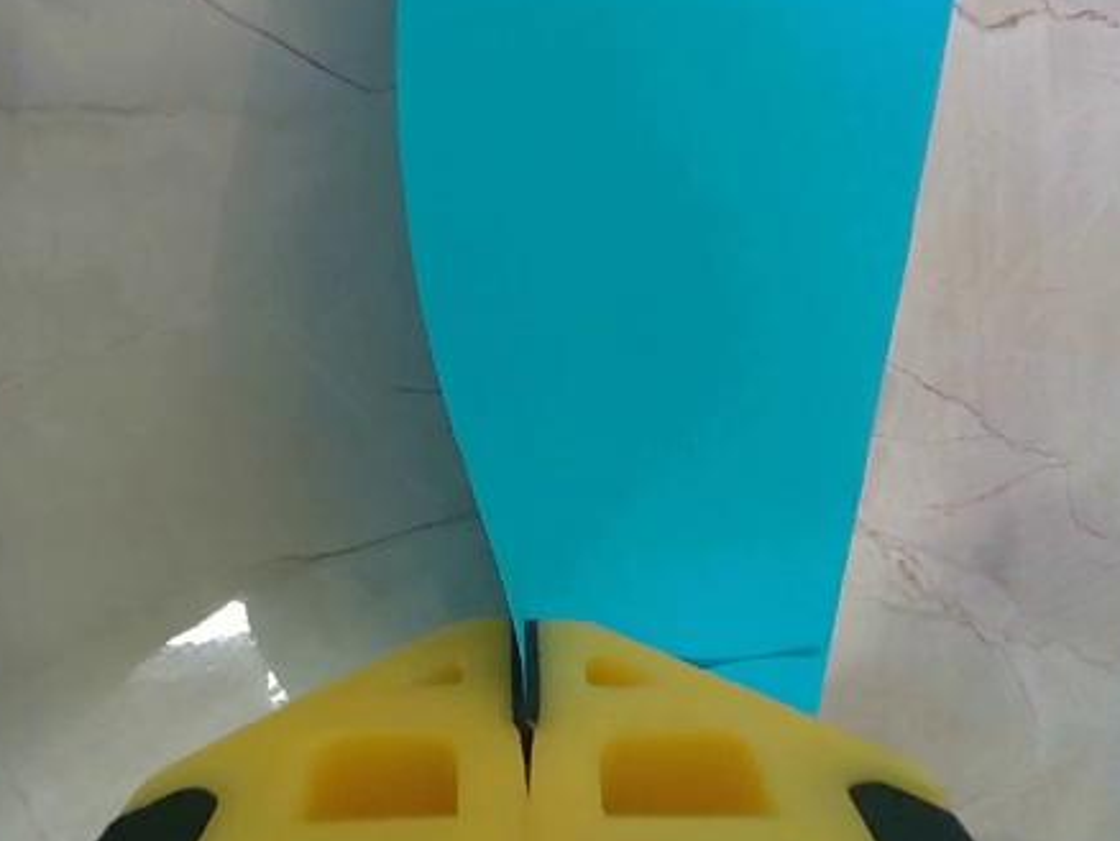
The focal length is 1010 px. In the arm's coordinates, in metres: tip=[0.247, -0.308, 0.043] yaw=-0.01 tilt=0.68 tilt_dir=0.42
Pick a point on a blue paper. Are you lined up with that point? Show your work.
Blue paper: at (673, 44)
Going straight down, the gripper lands at: (393, 576)
Gap right in the image: about 0.037 m
Gap up in the image: about 0.058 m
Image right, in the arm's axes = (cos(yaw), sin(yaw)) = (cos(-0.01), sin(-0.01)) = (1.000, -0.010)
Image up, in the arm's axes = (-sin(yaw), cos(yaw)) = (0.010, 1.000)
Move = gap right * image right + gap up * image up = 0.037 * (1.000, -0.010) + 0.058 * (0.010, 1.000) = (0.038, 0.058) m
Target = tip + move = (0.247, -0.308) + (0.038, 0.058) = (0.285, -0.250) m
Length of the move = sqrt(0.038^2 + 0.058^2) = 0.069 m
Lined up (within 0.02 m)? 0.069 >= 0.02, so no
